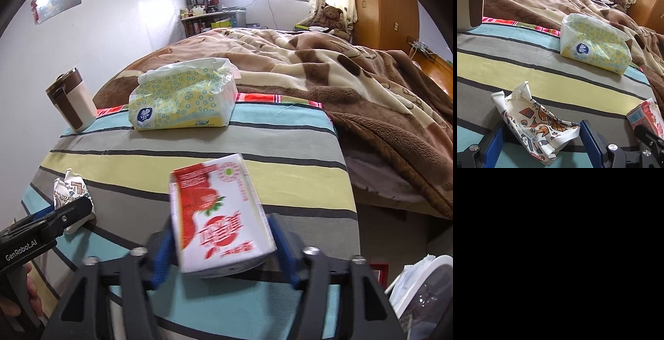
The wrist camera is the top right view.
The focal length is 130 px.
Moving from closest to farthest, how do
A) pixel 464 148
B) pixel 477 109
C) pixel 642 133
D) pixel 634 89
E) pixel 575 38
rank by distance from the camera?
pixel 464 148 → pixel 477 109 → pixel 642 133 → pixel 575 38 → pixel 634 89

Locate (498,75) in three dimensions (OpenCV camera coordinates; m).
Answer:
(-0.077, -0.011, 0.145)

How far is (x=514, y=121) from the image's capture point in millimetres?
103

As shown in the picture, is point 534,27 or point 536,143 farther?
point 534,27

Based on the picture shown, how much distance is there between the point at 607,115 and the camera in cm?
16.7

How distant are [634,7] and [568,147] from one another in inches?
102.55

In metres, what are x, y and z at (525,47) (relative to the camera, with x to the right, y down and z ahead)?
(-0.055, -0.060, 0.195)

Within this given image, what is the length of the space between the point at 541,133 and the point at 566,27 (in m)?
0.166

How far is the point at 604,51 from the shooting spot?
0.210m

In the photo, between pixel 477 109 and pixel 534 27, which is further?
pixel 534 27

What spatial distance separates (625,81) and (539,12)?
354 millimetres

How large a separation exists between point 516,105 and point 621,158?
0.096 metres

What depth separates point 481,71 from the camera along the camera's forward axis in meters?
0.140

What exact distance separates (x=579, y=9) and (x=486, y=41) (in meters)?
0.681

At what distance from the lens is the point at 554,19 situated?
1.382ft

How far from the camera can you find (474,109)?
0.358ft

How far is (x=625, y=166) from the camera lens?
0.188 ft

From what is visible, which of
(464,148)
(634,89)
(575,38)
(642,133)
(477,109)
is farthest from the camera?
(634,89)

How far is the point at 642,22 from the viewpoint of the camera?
59.56 inches

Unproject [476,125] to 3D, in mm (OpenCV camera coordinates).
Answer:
(-81, 41, 100)

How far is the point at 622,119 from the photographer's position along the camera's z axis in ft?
0.560

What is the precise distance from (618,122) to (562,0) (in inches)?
30.42
